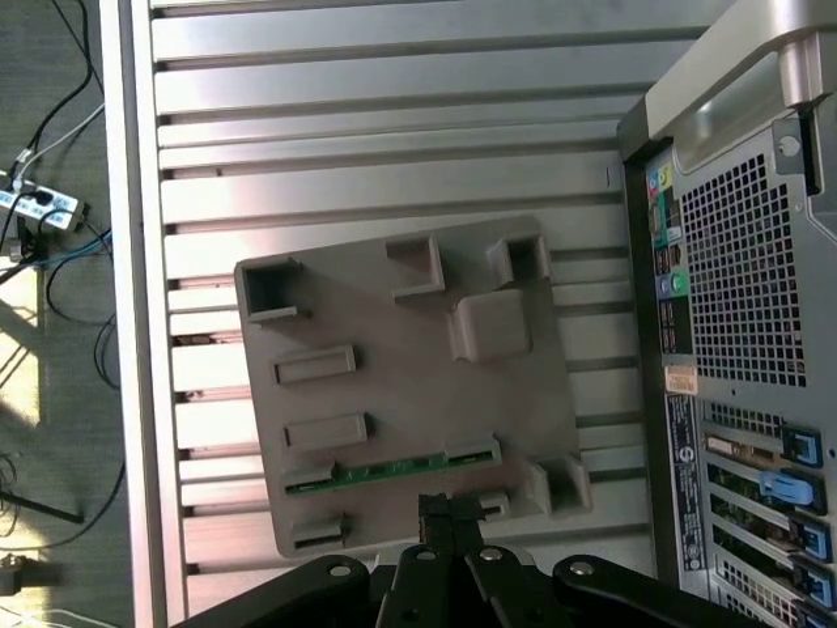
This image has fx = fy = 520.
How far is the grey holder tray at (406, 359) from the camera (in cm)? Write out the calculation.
Actual size ≈ 21.5 cm
Opposite edges: (256, 411), (563, 360)
Apparent size = √((563 − 256)² + (411 − 360)²) = 311 px
Distance from the camera = focal length × actual size / apparent size = 520 × 21.5 / 311 = 35.9 cm
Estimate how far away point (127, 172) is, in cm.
36.5
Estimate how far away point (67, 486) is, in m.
1.170
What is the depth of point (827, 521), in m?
0.220
